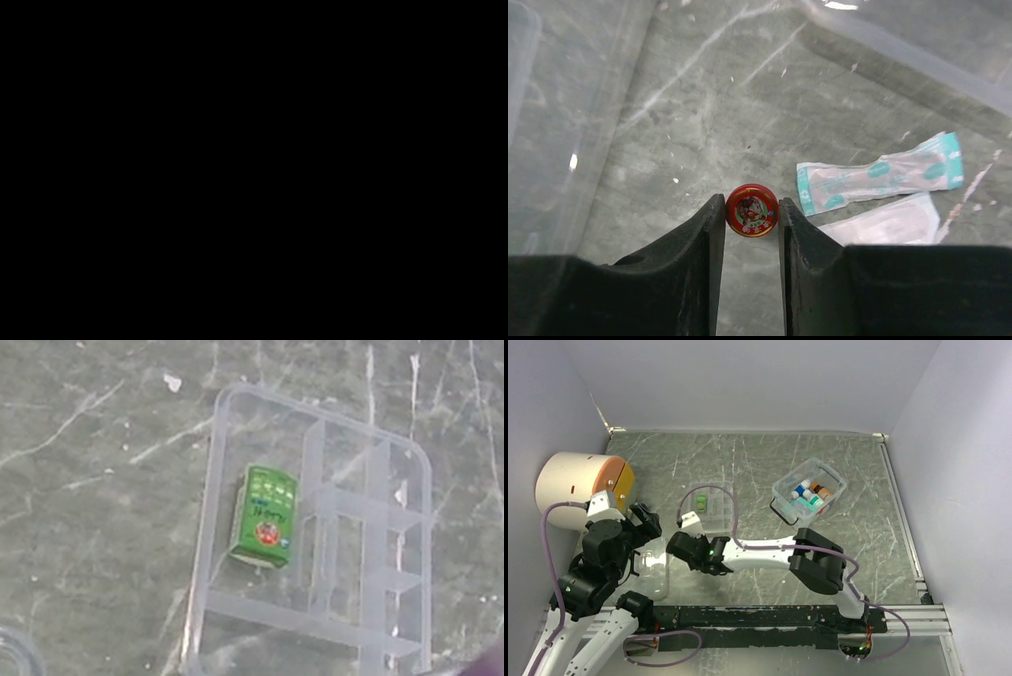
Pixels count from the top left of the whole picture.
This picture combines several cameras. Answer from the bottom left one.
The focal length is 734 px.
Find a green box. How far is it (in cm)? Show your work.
Pixel: (268, 512)
Edges: (257, 560), (272, 468)
Apparent span = √((272 - 257)² + (560 - 468)²) = 93 px
Actual span ≈ 5.9 cm
Depth = focal length × actual span / apparent span = 734 × 5.9 / 93 = 46.6 cm
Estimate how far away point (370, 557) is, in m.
0.484
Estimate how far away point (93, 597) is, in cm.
41.0
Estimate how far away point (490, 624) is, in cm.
50.2
